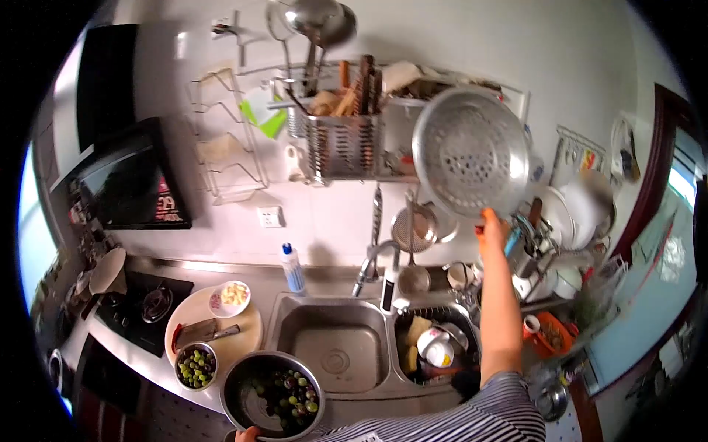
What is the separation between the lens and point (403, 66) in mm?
382

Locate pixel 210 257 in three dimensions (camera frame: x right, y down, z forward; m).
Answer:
(-0.650, 0.111, 0.785)

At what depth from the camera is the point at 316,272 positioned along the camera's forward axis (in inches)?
35.95

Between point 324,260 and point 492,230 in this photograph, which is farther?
point 324,260

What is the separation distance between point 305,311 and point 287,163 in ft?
1.83

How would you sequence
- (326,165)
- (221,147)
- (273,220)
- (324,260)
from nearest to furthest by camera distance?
(326,165), (221,147), (273,220), (324,260)

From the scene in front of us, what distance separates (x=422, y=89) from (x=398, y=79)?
0.07m

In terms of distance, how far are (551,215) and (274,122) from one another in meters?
0.99

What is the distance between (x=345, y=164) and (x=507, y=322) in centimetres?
44.1

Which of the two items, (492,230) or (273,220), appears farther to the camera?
(273,220)

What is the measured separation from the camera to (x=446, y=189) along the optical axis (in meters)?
0.45

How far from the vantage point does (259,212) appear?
72.0cm

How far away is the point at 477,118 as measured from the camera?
1.338 ft

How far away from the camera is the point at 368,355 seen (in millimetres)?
935

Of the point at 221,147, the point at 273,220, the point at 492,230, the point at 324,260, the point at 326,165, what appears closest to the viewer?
the point at 492,230

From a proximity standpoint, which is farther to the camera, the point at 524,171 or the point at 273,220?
the point at 273,220

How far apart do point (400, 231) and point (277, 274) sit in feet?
1.67

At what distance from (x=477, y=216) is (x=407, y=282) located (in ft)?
1.00

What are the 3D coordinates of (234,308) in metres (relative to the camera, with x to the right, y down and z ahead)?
(-0.473, 0.282, 0.686)

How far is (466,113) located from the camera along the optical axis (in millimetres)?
403

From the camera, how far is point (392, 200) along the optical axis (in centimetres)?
60.2

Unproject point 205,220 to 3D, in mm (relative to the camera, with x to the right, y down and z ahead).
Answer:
(-620, -38, 719)

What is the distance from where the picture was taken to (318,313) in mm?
856
